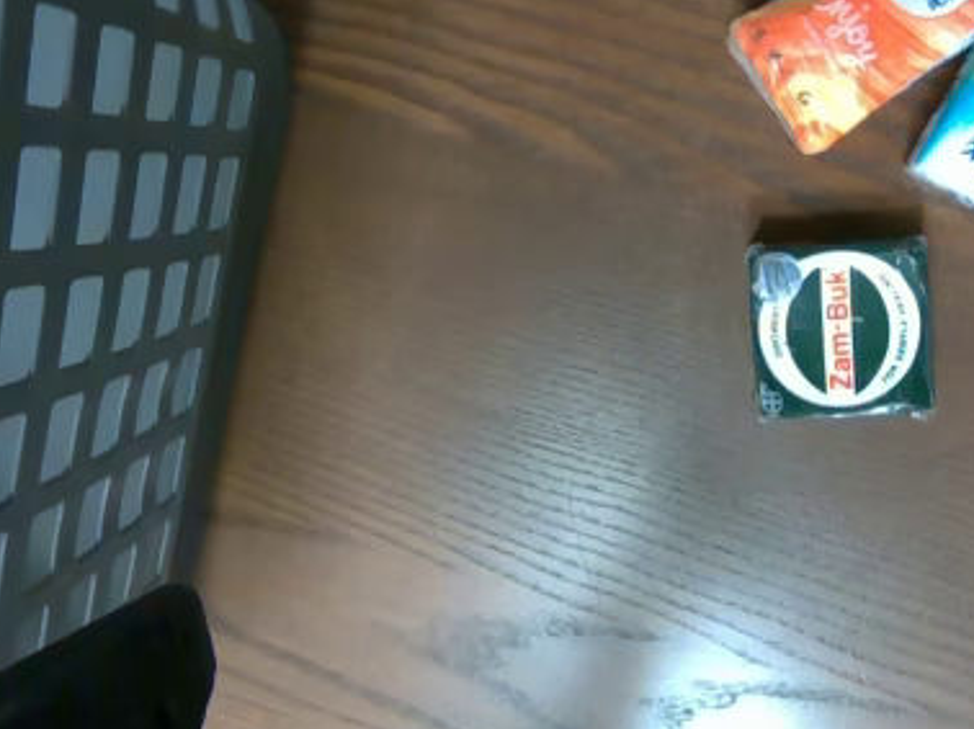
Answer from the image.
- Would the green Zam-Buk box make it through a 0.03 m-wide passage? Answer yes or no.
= No
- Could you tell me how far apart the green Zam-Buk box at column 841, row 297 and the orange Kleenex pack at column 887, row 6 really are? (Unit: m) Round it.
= 0.10
